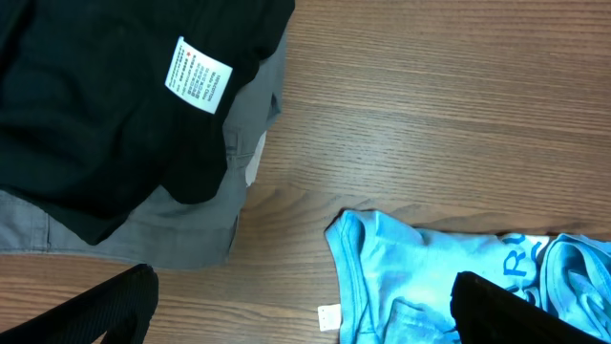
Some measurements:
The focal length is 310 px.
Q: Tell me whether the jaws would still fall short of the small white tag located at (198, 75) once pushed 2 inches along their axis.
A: yes
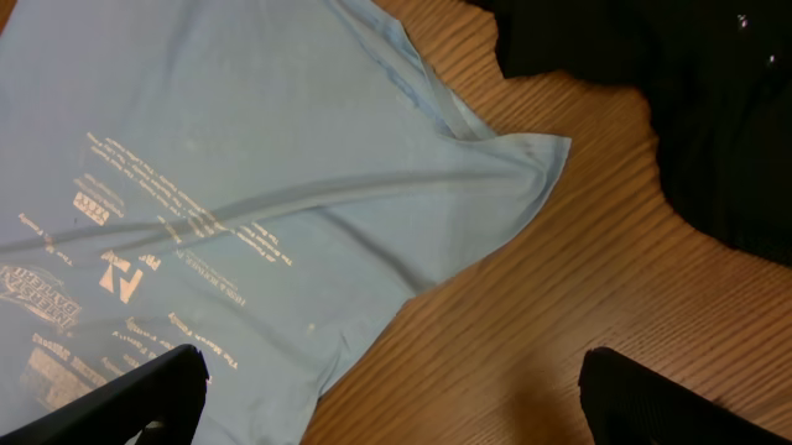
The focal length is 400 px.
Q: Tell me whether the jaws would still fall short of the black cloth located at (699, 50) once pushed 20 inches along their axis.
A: no
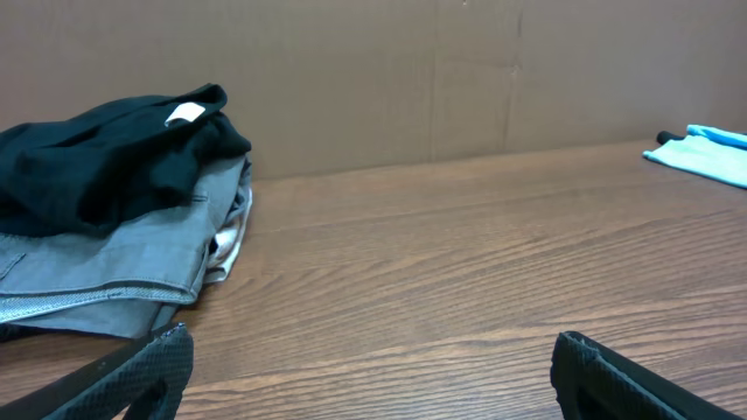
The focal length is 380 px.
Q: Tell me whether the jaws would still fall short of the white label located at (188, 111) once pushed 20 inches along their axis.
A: no
